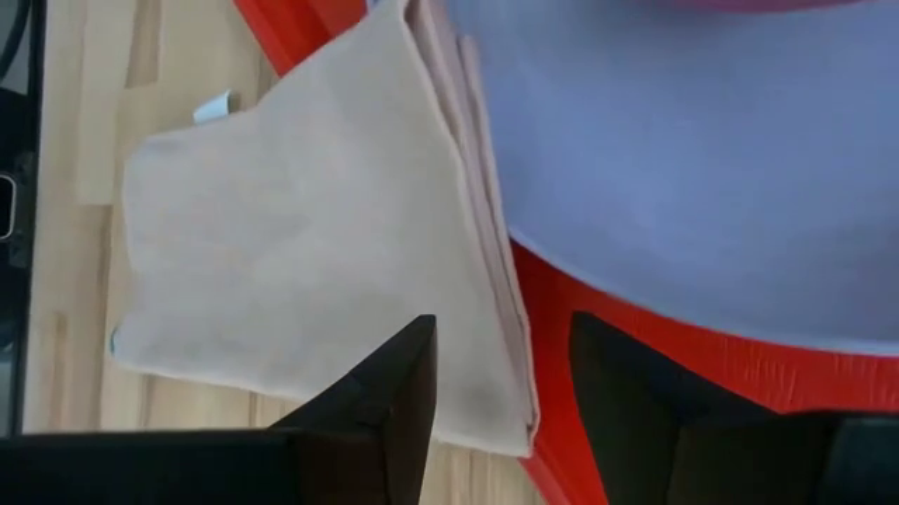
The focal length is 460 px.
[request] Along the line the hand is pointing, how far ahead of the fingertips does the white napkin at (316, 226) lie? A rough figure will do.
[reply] 7 cm
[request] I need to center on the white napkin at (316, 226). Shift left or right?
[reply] left
